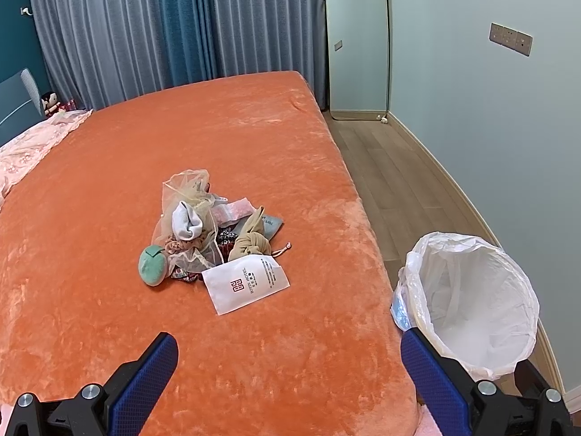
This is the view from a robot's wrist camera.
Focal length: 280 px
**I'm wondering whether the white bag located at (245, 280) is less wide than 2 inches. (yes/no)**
no

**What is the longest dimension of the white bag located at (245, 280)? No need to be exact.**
Roughly 11 centimetres at its longest.

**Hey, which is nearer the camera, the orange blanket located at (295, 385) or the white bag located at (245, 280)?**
The orange blanket is closest.

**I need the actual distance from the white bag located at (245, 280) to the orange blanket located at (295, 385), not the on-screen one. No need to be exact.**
I get 16 centimetres.

